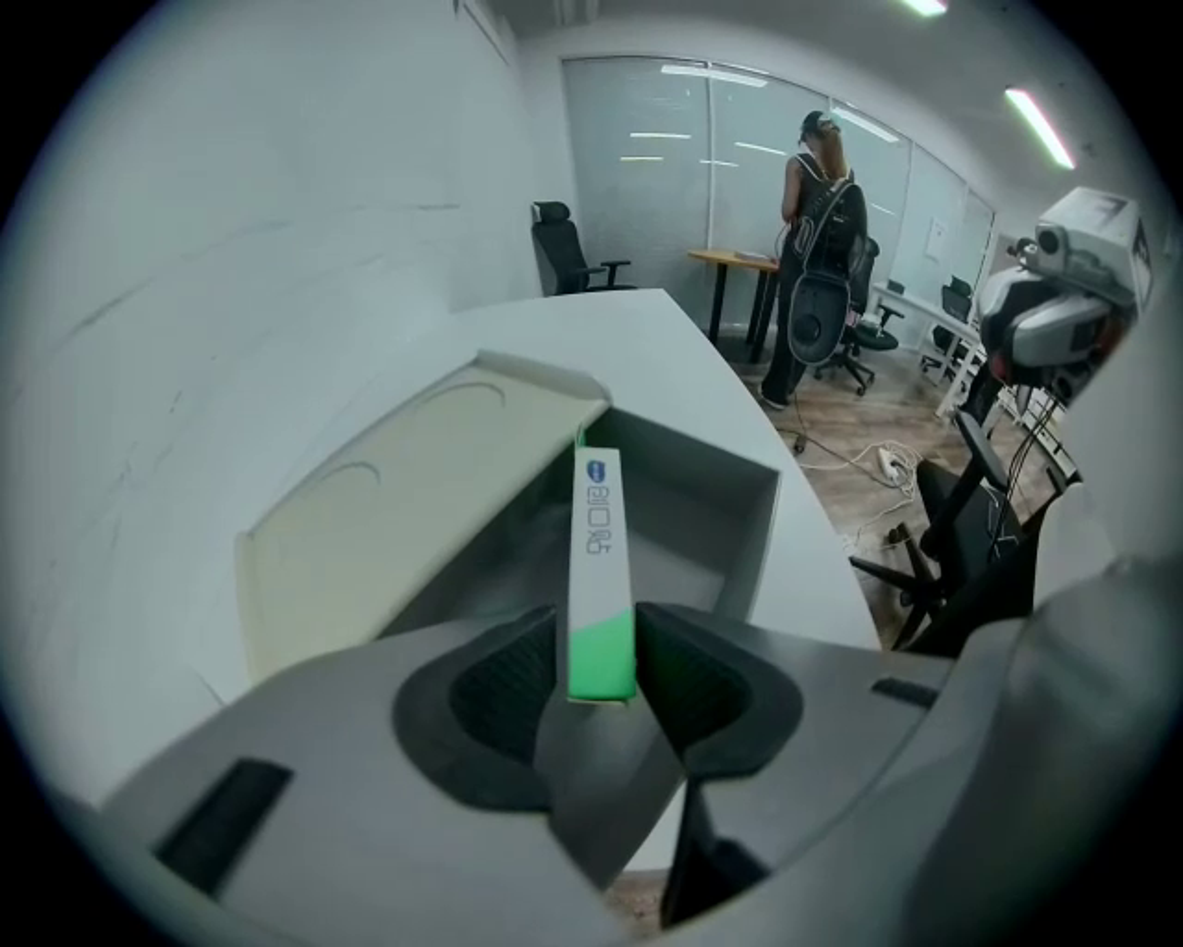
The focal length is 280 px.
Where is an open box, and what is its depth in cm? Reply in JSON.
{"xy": [743, 494], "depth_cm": 15.2}
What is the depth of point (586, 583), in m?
0.099
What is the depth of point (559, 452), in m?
0.139
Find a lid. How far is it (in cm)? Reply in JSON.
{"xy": [407, 518], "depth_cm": 10.9}
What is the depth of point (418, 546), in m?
0.100
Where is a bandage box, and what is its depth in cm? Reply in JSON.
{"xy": [596, 553], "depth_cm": 10.5}
